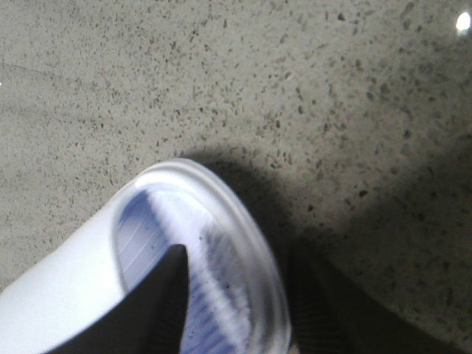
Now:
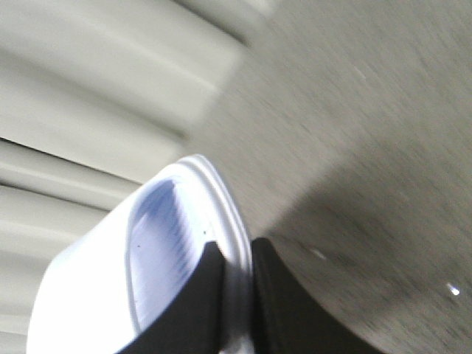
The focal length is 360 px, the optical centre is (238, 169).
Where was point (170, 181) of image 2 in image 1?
moved
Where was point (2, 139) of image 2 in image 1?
out of view
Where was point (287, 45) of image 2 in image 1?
out of view
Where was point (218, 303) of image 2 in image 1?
on the gripper
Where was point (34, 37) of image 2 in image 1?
out of view
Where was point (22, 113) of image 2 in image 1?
out of view
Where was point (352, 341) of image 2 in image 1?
on the gripper
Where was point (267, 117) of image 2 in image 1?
out of view
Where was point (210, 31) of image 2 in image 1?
out of view
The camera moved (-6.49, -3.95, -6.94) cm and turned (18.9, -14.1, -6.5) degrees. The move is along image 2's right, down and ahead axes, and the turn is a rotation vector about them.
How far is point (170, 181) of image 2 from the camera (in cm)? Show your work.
In image 1: it moved, so can't triangulate
Depth: about 16.5 cm
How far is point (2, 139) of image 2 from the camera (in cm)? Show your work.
In image 1: out of view, so can't triangulate
Depth: about 48.3 cm
